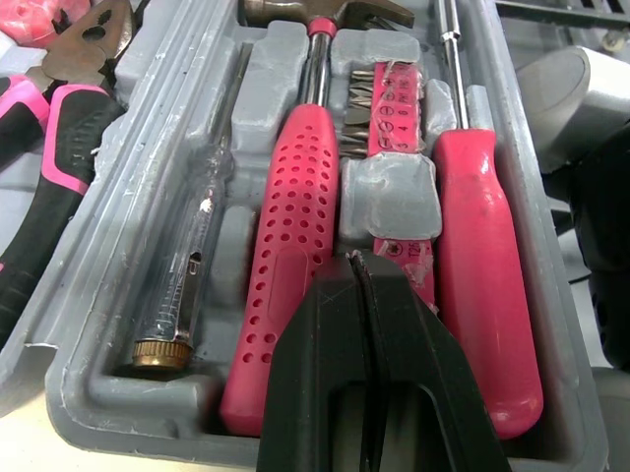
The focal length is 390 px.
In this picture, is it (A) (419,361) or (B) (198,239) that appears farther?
(B) (198,239)

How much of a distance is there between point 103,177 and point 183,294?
4.2cm

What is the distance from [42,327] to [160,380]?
0.091 ft

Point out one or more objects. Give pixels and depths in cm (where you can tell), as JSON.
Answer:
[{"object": "hammer", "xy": [296, 197], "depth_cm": 10.3}, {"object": "pink screwdriver", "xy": [487, 276], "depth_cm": 9.1}, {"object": "clear tester screwdriver", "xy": [188, 266]}]

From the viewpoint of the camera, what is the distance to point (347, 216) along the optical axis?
10.6 cm

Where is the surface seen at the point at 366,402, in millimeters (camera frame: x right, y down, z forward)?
(8, 26, 59)

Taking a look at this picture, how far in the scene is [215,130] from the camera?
118 mm

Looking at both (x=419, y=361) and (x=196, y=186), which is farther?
(x=196, y=186)

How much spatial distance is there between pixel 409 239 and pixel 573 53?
0.249 metres

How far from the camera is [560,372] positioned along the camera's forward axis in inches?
3.26

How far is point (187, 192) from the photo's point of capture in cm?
11.1

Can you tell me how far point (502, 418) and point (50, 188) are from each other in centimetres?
12.3

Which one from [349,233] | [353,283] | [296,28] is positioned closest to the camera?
[353,283]

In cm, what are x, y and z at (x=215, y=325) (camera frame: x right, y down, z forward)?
(-2.6, 2.3, 9.8)

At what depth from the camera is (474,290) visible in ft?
0.297

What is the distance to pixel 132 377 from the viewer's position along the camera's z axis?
0.281 feet

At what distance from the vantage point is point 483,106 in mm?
128

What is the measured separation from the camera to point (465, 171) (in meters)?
0.107
